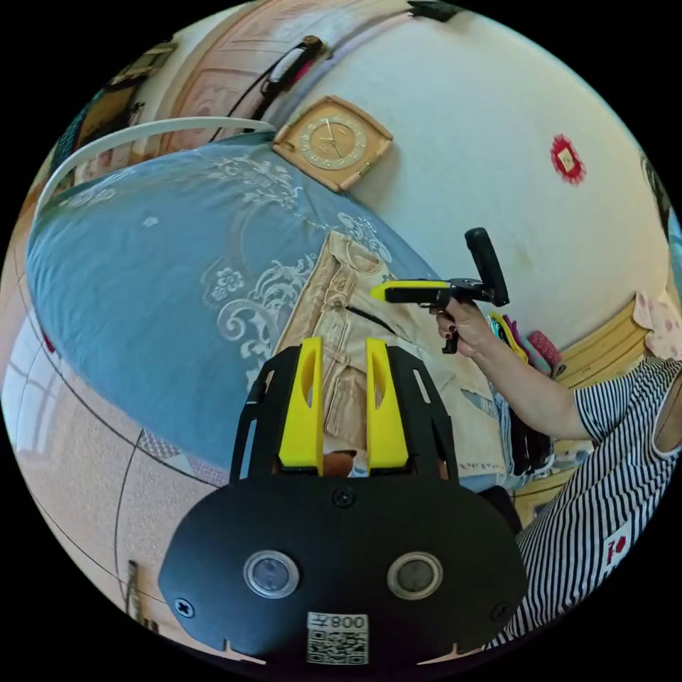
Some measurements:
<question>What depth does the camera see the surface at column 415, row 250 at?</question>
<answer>110.3 cm.</answer>
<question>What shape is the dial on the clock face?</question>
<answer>The dial is round.</answer>
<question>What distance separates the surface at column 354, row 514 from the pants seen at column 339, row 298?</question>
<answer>40.3 cm.</answer>
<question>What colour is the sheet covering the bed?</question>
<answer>The sheet on the bed is blue with pale floral patterns.</answer>
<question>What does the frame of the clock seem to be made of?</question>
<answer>Light brown wood</answer>
